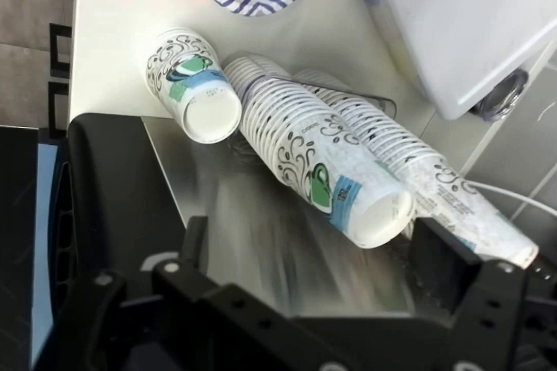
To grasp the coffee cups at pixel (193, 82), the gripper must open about 68 mm.
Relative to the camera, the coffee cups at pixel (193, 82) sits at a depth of 348 mm.
